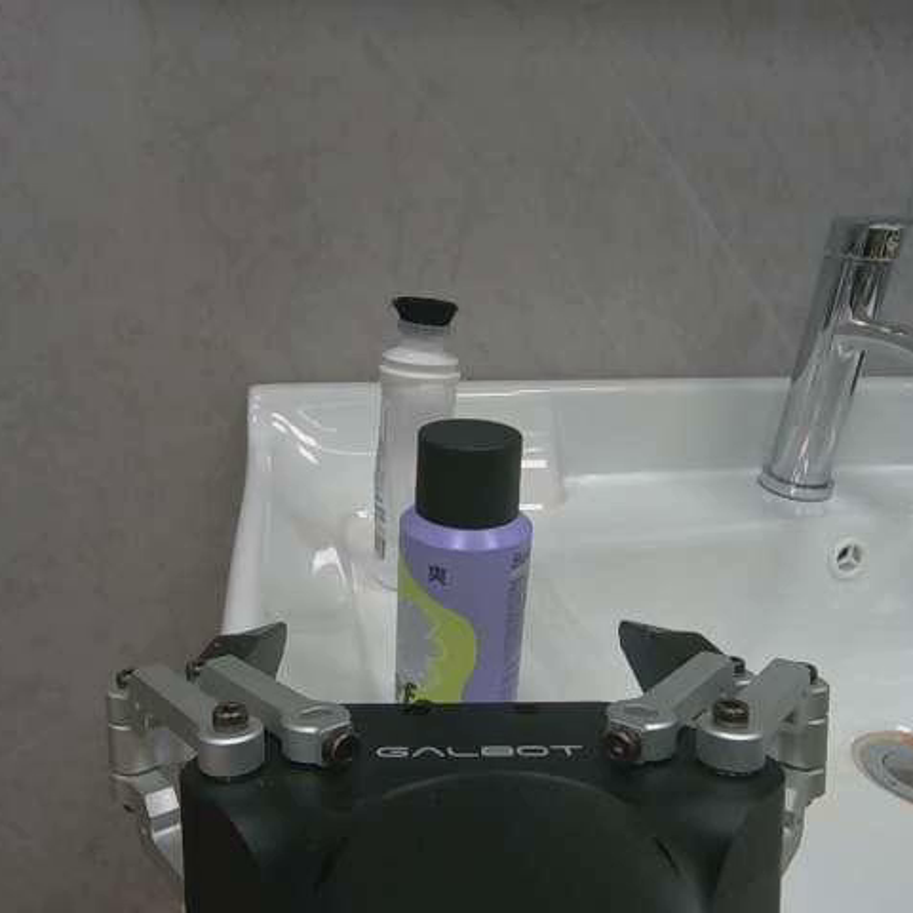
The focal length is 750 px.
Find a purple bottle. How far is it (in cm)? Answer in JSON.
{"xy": [463, 571], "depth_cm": 23.3}
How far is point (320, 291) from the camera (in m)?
0.510
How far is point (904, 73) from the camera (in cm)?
52.9
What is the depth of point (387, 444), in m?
0.368
